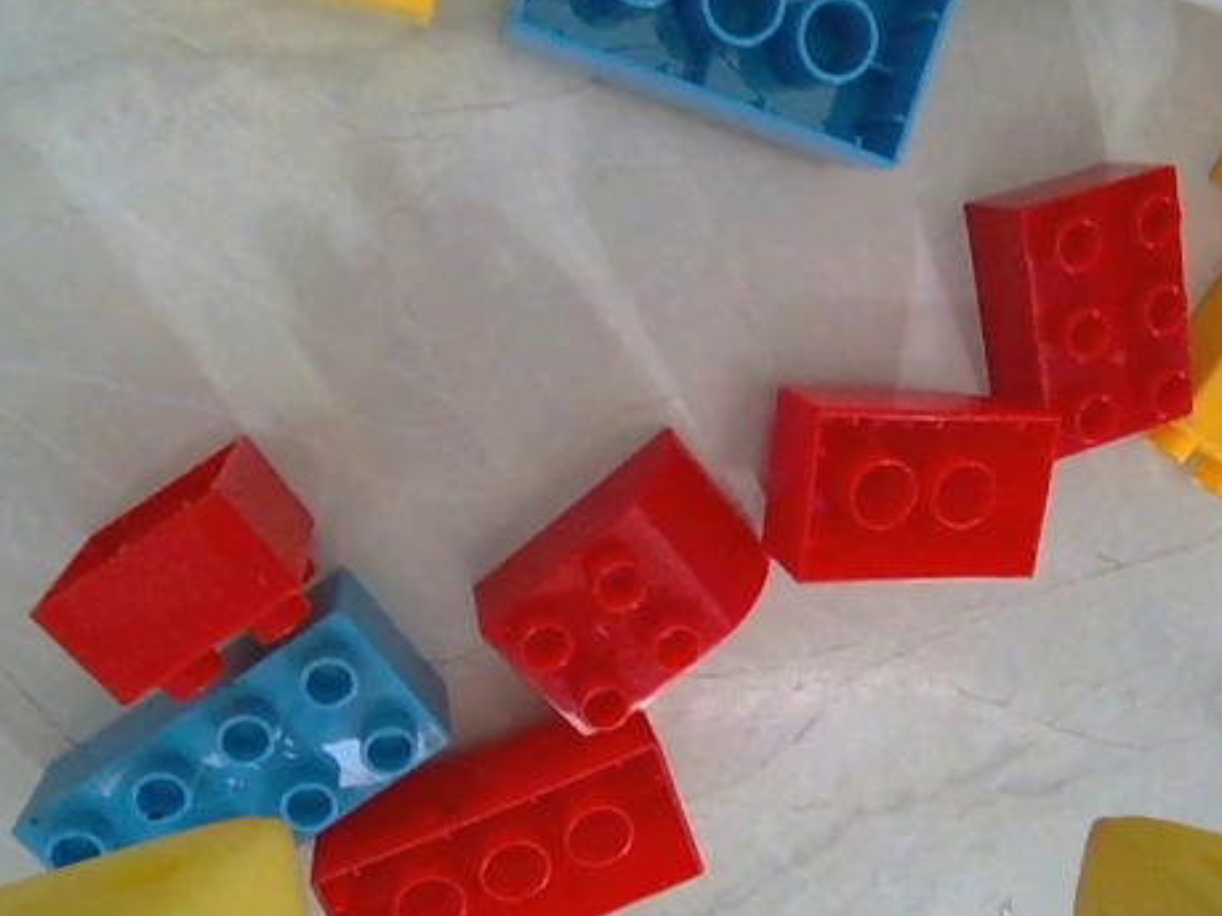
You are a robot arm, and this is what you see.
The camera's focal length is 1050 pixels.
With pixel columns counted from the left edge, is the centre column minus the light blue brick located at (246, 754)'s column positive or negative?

Positive

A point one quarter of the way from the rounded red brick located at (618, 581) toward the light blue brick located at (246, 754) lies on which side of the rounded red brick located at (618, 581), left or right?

Left

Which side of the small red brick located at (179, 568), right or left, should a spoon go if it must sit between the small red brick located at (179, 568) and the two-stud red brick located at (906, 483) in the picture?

Right

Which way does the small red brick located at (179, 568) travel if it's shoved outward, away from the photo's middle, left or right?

Left

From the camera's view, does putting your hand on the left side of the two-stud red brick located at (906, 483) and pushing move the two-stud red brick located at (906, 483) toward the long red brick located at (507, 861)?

No

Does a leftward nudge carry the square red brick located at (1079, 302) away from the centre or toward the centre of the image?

Toward the centre

